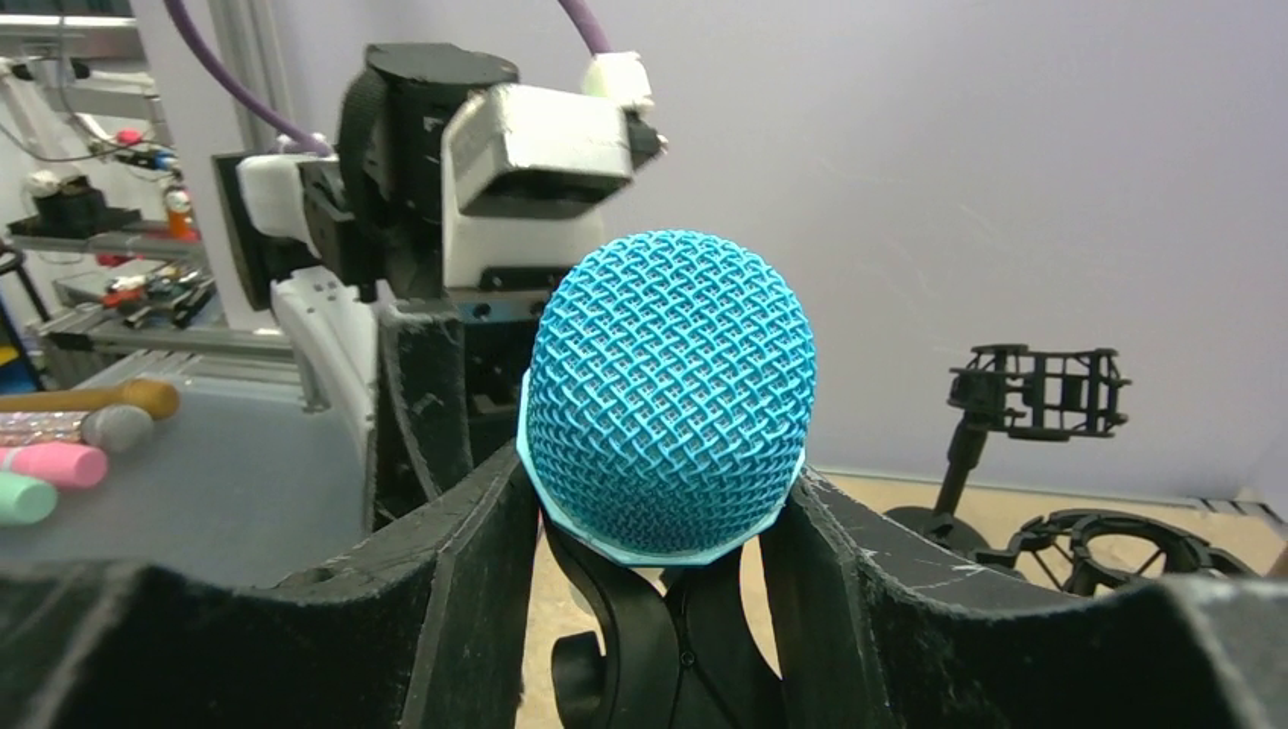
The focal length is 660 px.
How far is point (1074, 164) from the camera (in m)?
0.58
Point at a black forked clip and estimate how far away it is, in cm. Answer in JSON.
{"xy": [682, 675], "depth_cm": 11.9}
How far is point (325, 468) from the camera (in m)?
0.66
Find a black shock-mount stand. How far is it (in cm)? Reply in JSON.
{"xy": [1004, 401], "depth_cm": 42.7}
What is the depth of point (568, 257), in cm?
21.9
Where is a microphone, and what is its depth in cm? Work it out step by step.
Position in the image: (673, 372)
Edges: (525, 377), (808, 422)
Size in the image = √((808 − 525)² + (422 − 377)²) = 287 px
Physical size ≈ 4.6 cm
Distance = focal length × physical size / size in the image = 660 × 4.6 / 287 = 10.6 cm
